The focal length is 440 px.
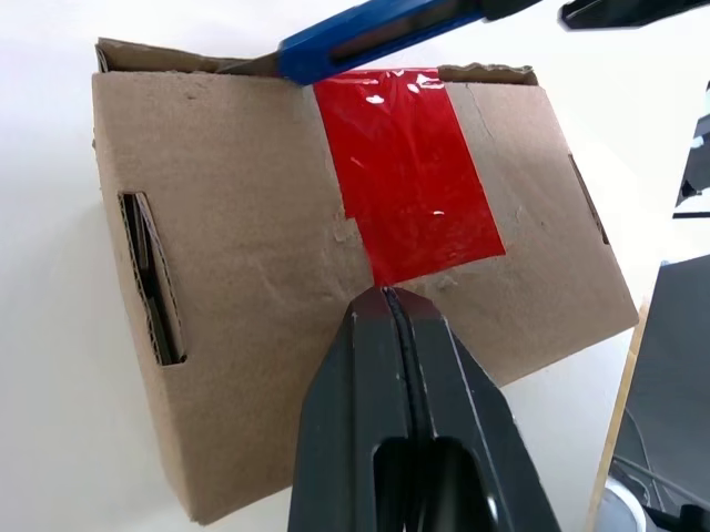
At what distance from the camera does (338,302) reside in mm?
100

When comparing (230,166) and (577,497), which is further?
(577,497)

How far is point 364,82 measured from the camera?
0.396 ft

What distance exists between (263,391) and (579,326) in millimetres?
96

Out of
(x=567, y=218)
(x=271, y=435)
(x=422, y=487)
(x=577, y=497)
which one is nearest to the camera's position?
(x=422, y=487)

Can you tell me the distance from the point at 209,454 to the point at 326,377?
3.0 cm

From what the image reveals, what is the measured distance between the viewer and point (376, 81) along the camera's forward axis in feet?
0.403

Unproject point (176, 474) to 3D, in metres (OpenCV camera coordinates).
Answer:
(-0.032, 0.037, 0.079)

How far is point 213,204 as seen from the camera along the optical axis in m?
0.093

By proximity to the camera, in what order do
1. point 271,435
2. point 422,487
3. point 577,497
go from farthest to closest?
point 577,497 > point 271,435 > point 422,487

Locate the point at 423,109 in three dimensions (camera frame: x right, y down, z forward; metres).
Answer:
(0.020, -0.047, 0.127)

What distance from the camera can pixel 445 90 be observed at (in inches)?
5.26

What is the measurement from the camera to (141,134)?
9.1cm

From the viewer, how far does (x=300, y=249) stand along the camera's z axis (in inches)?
3.92

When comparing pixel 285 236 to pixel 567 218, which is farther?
pixel 567 218

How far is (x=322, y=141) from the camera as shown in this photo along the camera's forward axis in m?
0.110

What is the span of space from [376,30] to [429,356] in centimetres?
7.8

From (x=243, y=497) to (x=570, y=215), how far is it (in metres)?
0.126

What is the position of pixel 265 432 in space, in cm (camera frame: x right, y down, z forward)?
(-1.7, 3.2, 8.5)

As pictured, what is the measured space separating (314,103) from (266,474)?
0.087 m

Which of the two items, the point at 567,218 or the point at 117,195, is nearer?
the point at 117,195

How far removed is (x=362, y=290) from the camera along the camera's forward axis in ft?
0.340
